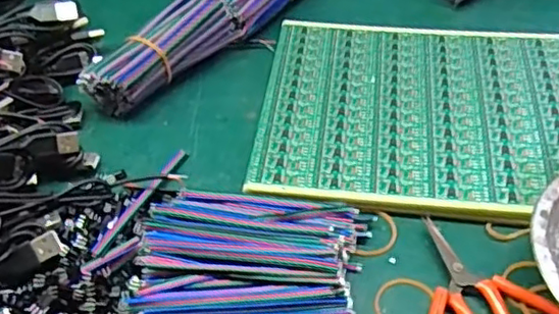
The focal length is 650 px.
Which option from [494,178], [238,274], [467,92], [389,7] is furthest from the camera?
[389,7]

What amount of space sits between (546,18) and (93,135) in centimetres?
33.6

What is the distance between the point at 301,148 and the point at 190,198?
0.240 feet

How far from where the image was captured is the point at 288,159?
0.382 m

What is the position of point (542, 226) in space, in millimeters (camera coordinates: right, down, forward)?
(121, 32, 302)

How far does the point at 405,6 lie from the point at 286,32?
0.103 metres

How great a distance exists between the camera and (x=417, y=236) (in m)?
0.352

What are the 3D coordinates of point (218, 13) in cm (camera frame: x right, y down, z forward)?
(-4.2, -9.9, 44.8)

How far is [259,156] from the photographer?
15.19 inches

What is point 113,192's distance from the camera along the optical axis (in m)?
0.369

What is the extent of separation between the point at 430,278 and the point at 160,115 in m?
0.204

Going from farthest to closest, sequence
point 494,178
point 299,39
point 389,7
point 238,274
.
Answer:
point 389,7 → point 299,39 → point 494,178 → point 238,274

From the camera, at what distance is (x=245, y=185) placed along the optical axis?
0.374 m

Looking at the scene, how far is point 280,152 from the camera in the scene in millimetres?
386

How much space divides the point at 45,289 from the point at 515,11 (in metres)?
0.383

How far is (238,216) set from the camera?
0.350 meters

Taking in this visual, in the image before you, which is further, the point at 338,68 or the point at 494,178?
the point at 338,68

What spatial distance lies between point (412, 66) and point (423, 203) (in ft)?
0.384

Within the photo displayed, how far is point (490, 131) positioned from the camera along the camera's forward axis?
0.392 m

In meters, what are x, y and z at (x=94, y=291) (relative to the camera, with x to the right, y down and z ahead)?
(-0.094, 0.068, 0.325)

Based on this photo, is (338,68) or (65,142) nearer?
(65,142)

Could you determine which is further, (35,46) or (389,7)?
(389,7)

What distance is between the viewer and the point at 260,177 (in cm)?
37.3
